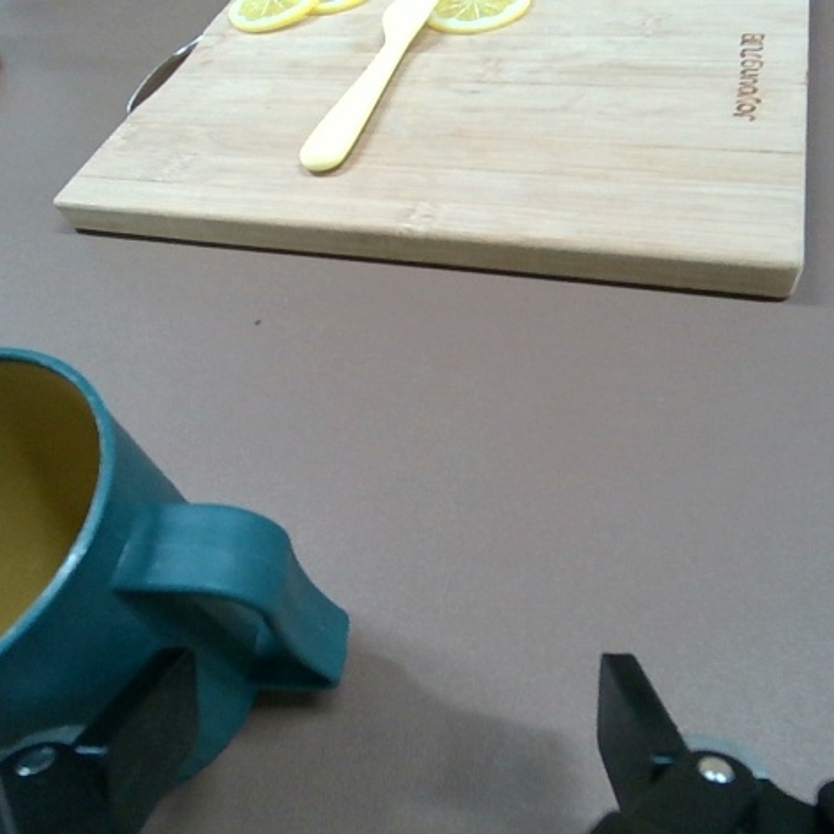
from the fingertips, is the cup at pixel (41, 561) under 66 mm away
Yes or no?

No.

